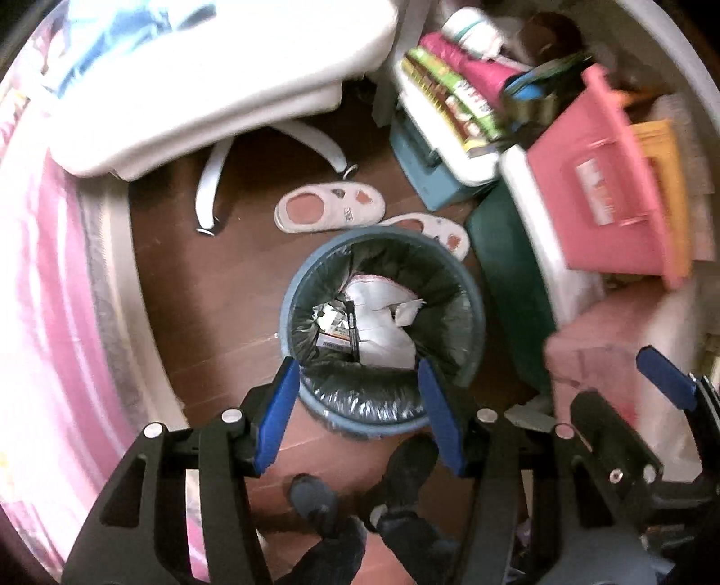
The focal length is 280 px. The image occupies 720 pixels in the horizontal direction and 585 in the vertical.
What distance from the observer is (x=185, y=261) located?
60.6 cm

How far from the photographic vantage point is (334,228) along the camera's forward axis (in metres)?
0.612

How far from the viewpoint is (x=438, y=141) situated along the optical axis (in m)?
0.433

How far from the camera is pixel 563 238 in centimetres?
33.0

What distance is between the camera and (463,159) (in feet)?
1.398

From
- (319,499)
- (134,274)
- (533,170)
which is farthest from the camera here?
(319,499)

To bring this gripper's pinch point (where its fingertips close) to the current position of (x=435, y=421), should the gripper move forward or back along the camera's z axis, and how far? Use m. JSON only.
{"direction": "back", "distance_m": 0.040}

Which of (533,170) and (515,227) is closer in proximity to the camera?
(533,170)

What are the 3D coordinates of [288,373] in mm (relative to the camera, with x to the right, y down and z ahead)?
(-29, 33, 108)

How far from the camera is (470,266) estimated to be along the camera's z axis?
2.178 ft

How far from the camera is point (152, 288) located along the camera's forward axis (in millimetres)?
589

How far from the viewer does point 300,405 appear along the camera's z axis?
60.7 cm

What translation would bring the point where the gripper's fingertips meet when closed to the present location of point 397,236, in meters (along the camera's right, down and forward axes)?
(0.051, -0.111, 0.231)

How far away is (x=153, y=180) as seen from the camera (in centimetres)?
61.5

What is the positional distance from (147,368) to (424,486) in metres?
0.723

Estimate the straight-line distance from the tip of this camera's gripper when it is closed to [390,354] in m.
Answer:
0.358

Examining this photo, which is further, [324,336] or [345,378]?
[324,336]

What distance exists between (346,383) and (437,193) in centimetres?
46.2

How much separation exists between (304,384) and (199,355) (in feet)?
1.354

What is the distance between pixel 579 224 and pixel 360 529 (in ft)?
2.677

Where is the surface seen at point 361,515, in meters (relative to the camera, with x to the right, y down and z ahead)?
(0.006, 0.598, 0.570)

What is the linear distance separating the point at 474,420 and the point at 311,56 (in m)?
0.319

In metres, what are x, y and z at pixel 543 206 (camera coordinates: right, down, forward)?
(0.287, -0.135, 0.346)

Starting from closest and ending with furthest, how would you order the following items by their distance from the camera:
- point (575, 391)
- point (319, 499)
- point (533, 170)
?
point (575, 391) → point (533, 170) → point (319, 499)

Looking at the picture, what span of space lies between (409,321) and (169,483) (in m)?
0.430

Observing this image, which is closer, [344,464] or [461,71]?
[461,71]

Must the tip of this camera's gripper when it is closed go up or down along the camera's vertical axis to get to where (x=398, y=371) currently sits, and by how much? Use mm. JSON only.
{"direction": "down", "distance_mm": 89}
